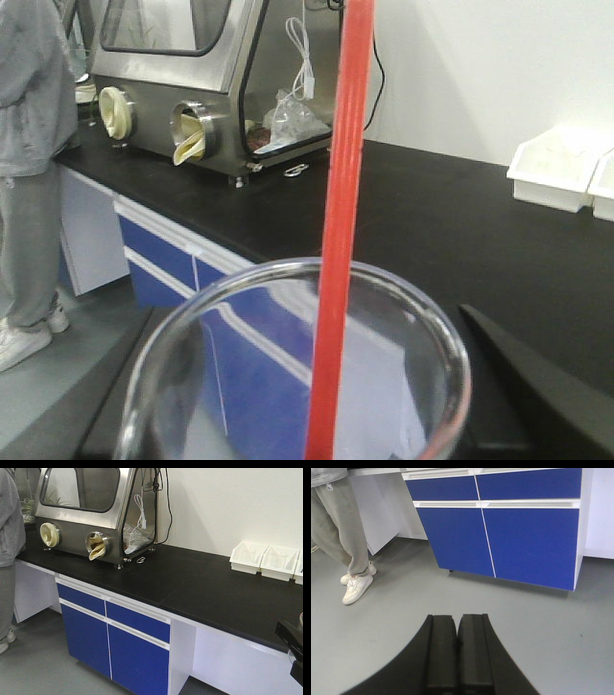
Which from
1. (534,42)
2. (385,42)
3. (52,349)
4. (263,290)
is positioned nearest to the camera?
(263,290)

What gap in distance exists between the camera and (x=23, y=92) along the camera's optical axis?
53.73 inches

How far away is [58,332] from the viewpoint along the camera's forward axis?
1.89m

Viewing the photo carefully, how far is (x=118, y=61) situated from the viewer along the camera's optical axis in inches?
52.91

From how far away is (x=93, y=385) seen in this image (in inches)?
3.43

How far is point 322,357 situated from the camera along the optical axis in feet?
0.29

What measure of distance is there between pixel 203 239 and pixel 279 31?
56.7cm

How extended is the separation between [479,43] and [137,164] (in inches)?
38.49

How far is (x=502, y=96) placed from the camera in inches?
47.20

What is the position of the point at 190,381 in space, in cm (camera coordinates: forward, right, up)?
(10.9, -2.6, -3.8)

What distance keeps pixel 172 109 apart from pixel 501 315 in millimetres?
914

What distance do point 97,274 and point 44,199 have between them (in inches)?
23.44

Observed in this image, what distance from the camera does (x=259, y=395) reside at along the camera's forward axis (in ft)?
0.41

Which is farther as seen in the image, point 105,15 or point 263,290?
point 105,15

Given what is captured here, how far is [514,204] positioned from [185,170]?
2.734 feet

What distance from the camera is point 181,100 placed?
1.17m

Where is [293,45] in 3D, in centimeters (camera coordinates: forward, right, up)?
(122.2, -3.0, 43.5)

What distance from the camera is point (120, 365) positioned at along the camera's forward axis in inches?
3.69

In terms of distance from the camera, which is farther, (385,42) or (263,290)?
(385,42)

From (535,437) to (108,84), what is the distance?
153.4 cm

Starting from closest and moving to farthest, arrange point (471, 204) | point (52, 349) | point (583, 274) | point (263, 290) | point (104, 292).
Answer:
point (263, 290) < point (583, 274) < point (471, 204) < point (52, 349) < point (104, 292)

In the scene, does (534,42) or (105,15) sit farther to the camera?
(105,15)

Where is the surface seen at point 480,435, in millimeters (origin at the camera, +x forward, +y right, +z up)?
(79, 29, -37)
